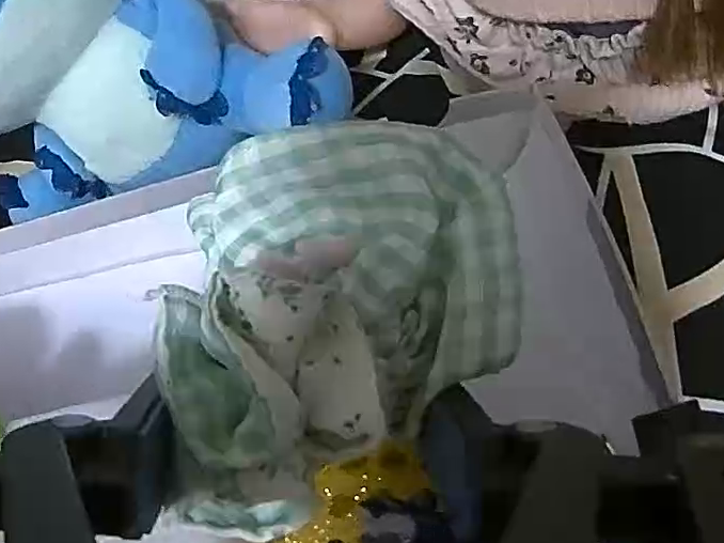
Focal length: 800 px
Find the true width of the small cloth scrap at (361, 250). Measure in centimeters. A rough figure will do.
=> I'd estimate 7 centimeters.
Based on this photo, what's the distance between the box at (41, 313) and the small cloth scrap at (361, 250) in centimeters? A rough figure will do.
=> approx 17 centimeters
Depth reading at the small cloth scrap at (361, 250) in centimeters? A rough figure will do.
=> It's roughly 15 centimeters from the lens.
